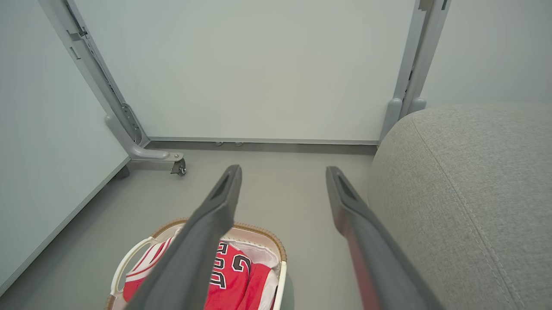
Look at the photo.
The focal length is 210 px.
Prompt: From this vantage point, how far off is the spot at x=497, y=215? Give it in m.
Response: The depth is 0.207 metres.

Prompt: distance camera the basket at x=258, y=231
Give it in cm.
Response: Looks like 43.6 centimetres.

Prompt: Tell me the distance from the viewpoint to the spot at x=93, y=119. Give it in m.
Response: That's 0.651 metres.

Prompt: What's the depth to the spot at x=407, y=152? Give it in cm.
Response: Close to 34.5 centimetres.

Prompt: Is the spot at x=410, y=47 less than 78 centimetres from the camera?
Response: Yes

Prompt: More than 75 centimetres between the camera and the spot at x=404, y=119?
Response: No

